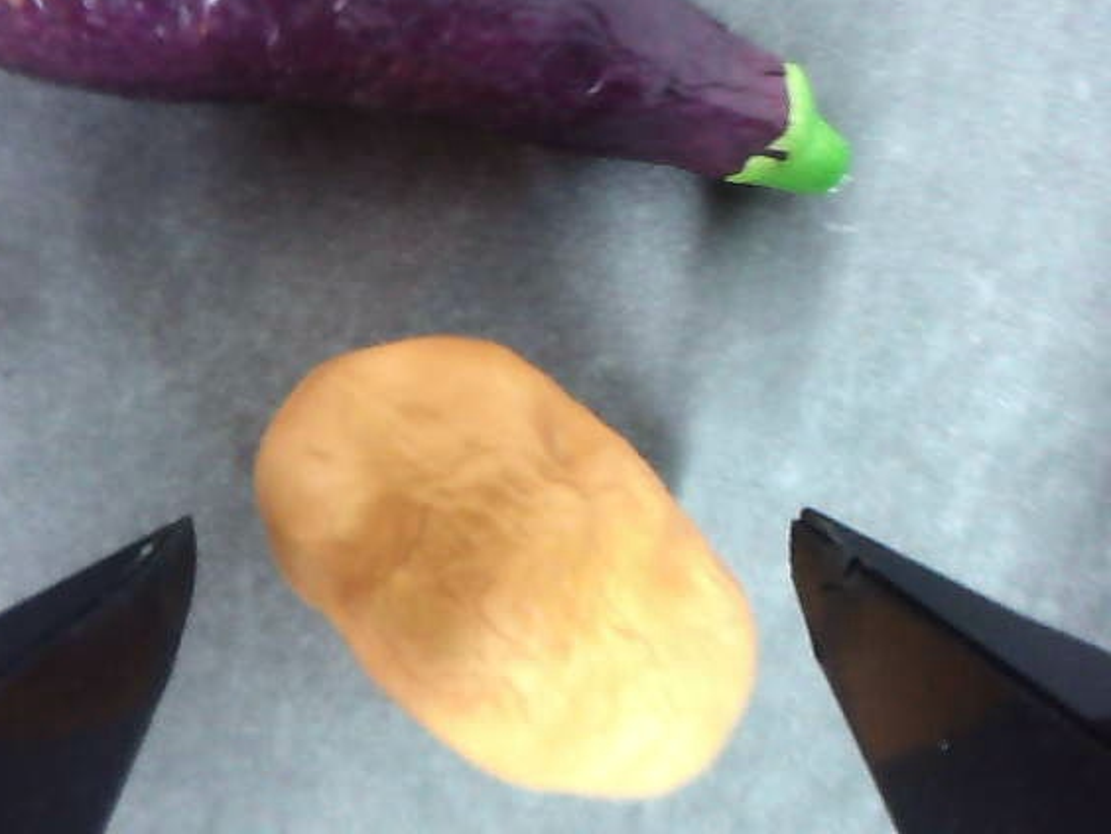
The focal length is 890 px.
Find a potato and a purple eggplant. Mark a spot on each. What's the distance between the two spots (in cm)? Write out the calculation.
Potato: pixel (511, 570), depth ≈ 13.1 cm
Purple eggplant: pixel (341, 18), depth ≈ 13.6 cm
Difference across the image ≈ 8.7 cm
Depth difference = 13.6 - 13.1 = 0.5 cm
Total distance = √(difference across the image² + depth difference²) = √(8.7² + 0.5²) = 8.7 cm
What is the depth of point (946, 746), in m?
0.10
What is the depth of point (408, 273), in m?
0.18
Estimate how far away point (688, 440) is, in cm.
20.4
